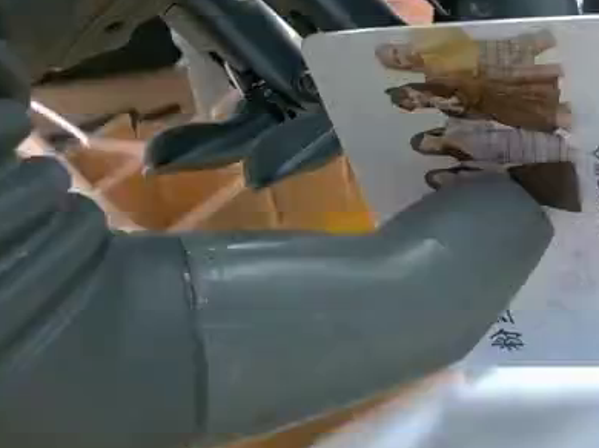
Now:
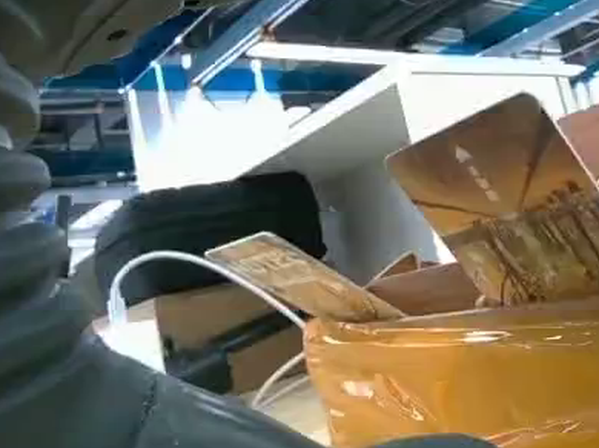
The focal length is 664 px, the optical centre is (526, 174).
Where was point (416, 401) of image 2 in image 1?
hidden
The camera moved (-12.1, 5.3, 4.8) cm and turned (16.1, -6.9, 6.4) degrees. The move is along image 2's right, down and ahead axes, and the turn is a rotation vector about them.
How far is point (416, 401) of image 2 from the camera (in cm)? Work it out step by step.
Match in image 1: hidden, so can't triangulate
Estimated depth ≈ 18.7 cm
